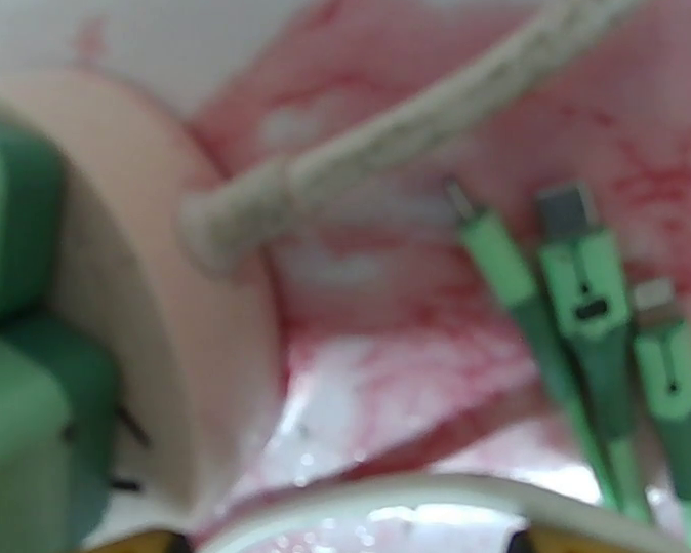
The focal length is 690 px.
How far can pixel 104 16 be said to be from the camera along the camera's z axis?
116mm

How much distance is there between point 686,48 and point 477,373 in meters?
0.06

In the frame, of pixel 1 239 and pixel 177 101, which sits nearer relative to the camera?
pixel 1 239

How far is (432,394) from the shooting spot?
0.371 feet

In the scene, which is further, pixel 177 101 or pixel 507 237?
pixel 177 101

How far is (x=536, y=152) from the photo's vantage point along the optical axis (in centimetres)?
9.5

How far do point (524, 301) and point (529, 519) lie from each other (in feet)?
0.13

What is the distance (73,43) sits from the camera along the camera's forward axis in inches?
4.72

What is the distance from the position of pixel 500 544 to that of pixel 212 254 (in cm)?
7.3

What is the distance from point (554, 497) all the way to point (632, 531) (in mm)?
15

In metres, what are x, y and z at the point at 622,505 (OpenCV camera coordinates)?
(0.046, 0.039, 0.102)

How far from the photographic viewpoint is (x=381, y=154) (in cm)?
10.2

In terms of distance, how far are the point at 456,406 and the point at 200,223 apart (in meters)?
0.05

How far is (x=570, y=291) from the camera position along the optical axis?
9.2cm

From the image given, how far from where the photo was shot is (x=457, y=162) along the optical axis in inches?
3.93

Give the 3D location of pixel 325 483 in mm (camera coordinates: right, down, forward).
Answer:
(-4, 40, 127)

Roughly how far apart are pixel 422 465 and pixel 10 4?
124mm

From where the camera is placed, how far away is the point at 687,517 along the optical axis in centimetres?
9.9

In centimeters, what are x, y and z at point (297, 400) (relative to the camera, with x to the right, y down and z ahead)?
(-0.9, 2.3, 12.4)

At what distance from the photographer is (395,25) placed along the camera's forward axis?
9.7 cm

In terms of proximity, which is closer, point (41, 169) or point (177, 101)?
point (41, 169)
